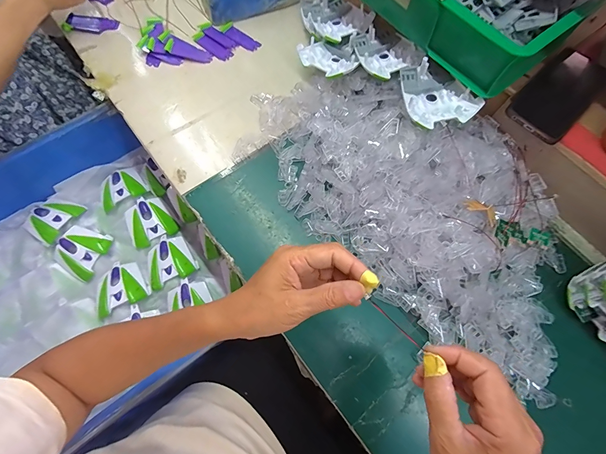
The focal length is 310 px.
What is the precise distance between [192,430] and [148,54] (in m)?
0.60

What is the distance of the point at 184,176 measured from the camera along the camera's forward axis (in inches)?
18.74

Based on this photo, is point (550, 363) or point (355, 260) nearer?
point (355, 260)

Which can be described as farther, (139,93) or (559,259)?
(139,93)

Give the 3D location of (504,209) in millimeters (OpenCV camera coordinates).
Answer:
(275, -25, 426)

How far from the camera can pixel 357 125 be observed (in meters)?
0.46

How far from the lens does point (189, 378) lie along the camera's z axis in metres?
0.52

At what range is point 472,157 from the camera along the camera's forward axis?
0.42 metres

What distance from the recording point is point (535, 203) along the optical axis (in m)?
0.44

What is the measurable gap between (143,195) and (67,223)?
150 millimetres

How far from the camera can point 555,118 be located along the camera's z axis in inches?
16.21

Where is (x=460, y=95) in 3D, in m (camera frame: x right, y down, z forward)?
(0.226, -0.189, 0.446)

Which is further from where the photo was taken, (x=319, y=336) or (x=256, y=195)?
(x=256, y=195)

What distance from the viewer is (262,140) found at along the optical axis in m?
0.50

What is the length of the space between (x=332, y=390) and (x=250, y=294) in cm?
21.0

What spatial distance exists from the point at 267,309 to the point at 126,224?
20.27 inches

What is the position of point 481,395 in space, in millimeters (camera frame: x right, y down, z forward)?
(120, 114, 210)

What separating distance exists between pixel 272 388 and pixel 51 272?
0.47 meters

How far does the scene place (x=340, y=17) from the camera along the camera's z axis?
55.5cm

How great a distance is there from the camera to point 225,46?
566 millimetres

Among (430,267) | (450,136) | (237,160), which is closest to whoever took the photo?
(430,267)

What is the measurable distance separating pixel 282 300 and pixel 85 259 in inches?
21.03

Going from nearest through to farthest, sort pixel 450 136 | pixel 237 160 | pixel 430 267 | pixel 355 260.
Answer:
pixel 355 260 → pixel 430 267 → pixel 450 136 → pixel 237 160
